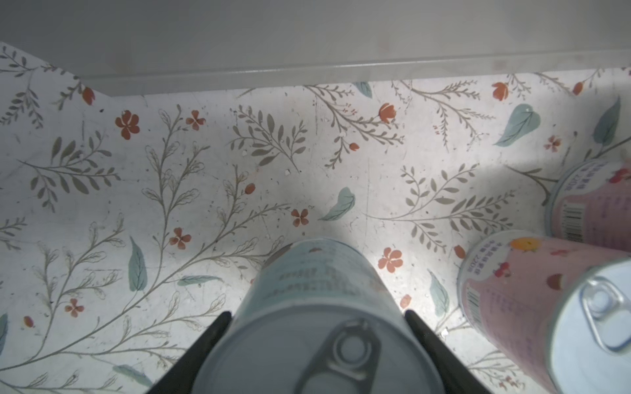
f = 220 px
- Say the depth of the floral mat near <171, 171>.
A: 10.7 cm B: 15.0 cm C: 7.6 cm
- B
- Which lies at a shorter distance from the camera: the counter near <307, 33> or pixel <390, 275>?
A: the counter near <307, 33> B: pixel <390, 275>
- A
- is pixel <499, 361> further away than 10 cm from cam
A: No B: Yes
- B
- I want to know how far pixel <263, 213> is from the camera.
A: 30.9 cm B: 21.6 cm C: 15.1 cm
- C
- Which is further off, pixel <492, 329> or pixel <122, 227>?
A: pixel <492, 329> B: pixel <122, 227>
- B
